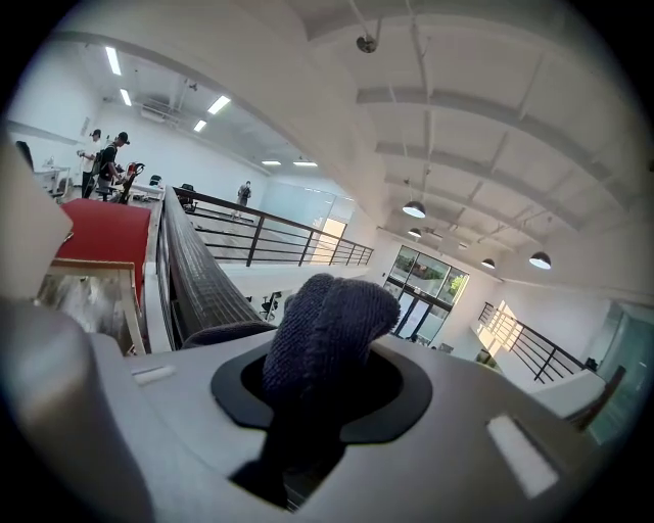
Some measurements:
What's the distance between the point at column 399, row 215 and the point at column 217, row 185? (in metres)
about 8.18 meters

What's the distance to the point at column 269, row 168 from the camera position? (in metres)
about 6.80 meters

Is it the point at column 217, row 185 or the point at column 342, row 143 that's closer to the camera?
the point at column 342, row 143

Next: depth of the point at column 377, row 230 minus depth of the point at column 333, row 252. (in metres)
about 2.79 meters

Guess how far the point at column 403, row 278 is from the lens. (in metres)
about 6.85 meters

Depth estimate for the point at column 399, row 215, please. (in metres)
about 6.52 meters

